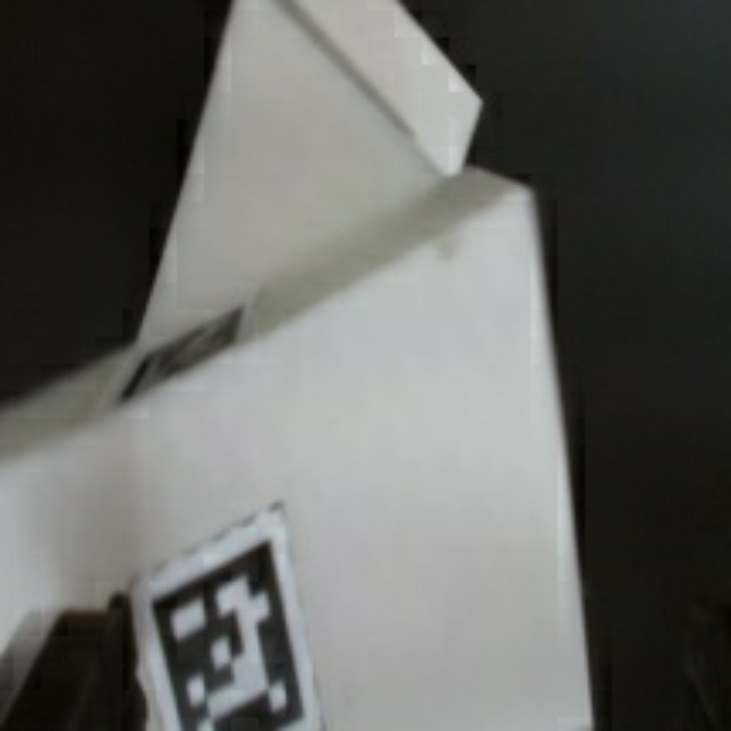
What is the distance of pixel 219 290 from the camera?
0.118m

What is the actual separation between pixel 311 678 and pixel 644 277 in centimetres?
21.8

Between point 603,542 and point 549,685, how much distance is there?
19.3 centimetres

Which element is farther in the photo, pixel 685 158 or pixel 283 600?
pixel 685 158

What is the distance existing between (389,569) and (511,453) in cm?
2.3

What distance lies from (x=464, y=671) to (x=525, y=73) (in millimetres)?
181

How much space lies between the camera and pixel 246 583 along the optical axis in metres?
0.086

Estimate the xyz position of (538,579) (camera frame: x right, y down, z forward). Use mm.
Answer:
(30, 21, 92)

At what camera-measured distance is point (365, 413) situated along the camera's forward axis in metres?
0.086

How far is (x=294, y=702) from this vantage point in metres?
0.090

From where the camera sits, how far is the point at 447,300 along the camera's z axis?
0.085 metres

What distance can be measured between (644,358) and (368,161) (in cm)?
19.0

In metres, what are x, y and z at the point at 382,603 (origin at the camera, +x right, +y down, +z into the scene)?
(0.003, 0.022, 0.090)

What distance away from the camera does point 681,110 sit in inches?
9.48

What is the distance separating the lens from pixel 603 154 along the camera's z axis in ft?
0.791

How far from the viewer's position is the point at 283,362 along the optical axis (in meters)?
0.083

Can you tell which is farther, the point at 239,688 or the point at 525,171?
the point at 525,171

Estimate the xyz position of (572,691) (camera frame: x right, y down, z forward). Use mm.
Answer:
(37, 33, 95)

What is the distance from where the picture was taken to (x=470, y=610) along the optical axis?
91mm

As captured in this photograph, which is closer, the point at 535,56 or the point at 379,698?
the point at 379,698

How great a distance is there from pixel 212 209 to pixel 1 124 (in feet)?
0.465
